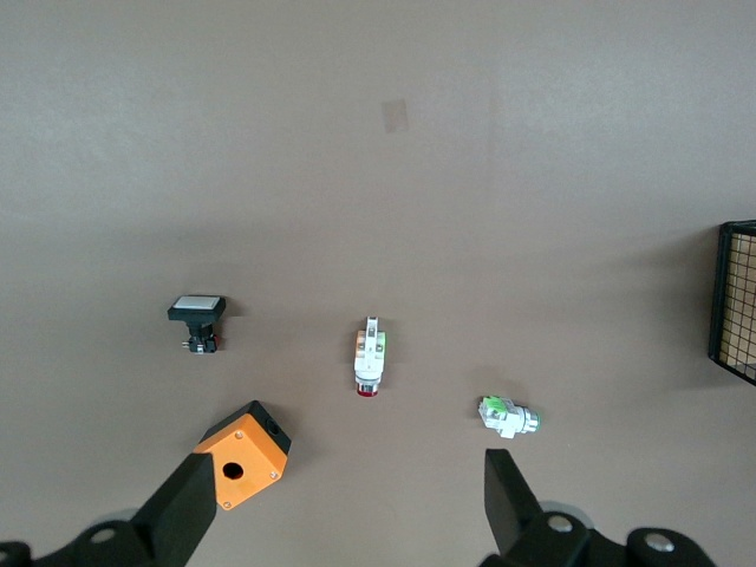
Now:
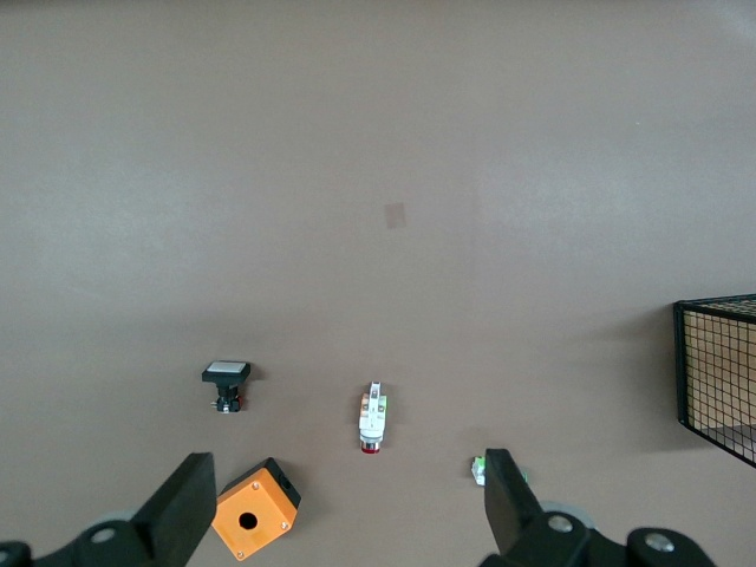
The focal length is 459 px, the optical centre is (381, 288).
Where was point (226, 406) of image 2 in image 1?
[200, 347]
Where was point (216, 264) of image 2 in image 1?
[175, 178]
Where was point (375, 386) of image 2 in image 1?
[371, 323]
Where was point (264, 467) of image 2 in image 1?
[247, 412]
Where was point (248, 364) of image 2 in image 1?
[223, 298]
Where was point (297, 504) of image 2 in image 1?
[287, 450]
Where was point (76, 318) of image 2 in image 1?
[8, 246]
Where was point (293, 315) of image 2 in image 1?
[273, 241]
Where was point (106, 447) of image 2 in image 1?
[67, 392]
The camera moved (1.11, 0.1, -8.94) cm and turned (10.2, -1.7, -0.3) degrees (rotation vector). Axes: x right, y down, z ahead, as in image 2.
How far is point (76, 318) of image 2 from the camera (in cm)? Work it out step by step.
Match in image 1: (8, 246)
Lens distortion: small
Without the rotation = (8, 246) rotated by (-10.2, 1.7, 0.3) degrees = (30, 326)
Parallax in x = 30 − 76 = -46 px
Pixels from centre = 30 − 381 = -351 px
Depth = (focal length × move right − pixels from centre × move ahead) / parallax = (459 × 1.11 − (-351) × (-8.94)) / (-46) = (509.49 − 3137.94) / (-46) = -2628.45 / (-46) = 57.1 cm
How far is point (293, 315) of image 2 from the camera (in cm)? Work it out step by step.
Match in image 1: (273, 241)
Lens distortion: small
Without the rotation = (273, 241) rotated by (-10.2, 1.7, 0.3) degrees = (288, 322)
Parallax in y = 322 − 315 = 7 px, too small to triangulate
Depth ≈ 57.0 cm
